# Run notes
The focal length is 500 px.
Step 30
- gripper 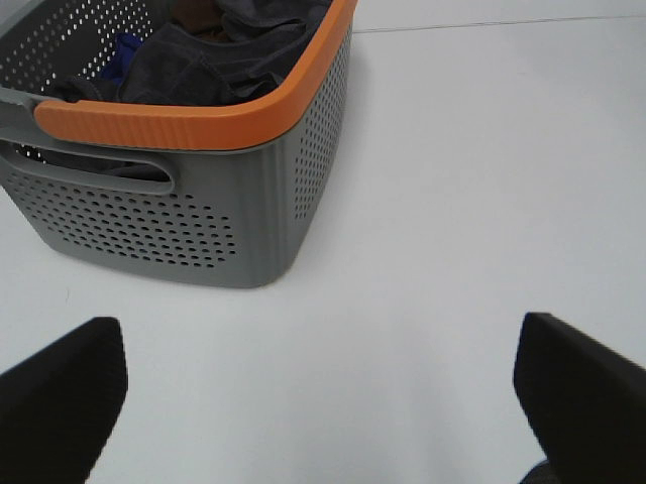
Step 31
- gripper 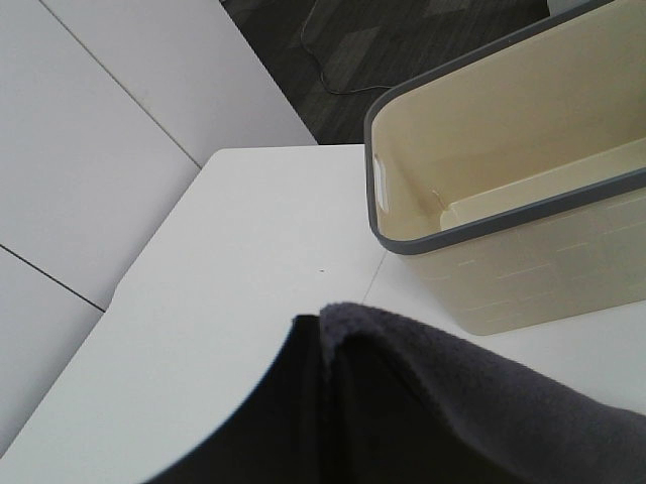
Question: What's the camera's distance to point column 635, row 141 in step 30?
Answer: Roughly 550 millimeters.

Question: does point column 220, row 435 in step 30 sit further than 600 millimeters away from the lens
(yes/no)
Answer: No.

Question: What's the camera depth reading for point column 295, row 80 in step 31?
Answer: It's roughly 3018 millimeters from the lens.

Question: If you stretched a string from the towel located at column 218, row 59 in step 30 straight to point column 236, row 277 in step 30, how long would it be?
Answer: About 259 millimeters, straight-line.

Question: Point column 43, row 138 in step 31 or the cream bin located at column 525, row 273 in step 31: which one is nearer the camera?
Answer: Closer: the cream bin located at column 525, row 273 in step 31

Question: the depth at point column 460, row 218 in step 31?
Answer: Close to 702 millimeters.

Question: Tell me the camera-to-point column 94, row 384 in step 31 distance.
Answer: Somewhere near 893 millimeters.

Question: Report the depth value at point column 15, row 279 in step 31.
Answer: 934 millimeters or so.

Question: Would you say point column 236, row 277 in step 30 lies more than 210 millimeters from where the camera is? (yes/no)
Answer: Yes.

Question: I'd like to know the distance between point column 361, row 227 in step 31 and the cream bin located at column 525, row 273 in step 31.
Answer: Best guess: 345 millimeters.

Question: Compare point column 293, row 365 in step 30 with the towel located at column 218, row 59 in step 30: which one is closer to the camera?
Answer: Should be point column 293, row 365 in step 30.

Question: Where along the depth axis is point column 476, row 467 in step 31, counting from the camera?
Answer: About 62 millimeters.

